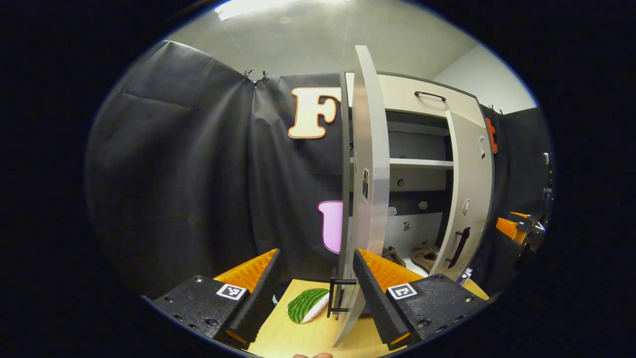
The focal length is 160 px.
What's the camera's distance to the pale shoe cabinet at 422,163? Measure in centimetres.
The depth is 35.9 centimetres.

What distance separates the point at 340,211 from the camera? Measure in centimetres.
66.6 centimetres.

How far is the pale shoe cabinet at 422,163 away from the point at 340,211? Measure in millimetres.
Close to 409 millimetres.

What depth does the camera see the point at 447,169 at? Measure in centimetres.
49.2 centimetres from the camera.

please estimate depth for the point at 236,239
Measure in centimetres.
It's 54.4 centimetres away.

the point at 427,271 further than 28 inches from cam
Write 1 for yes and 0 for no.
0

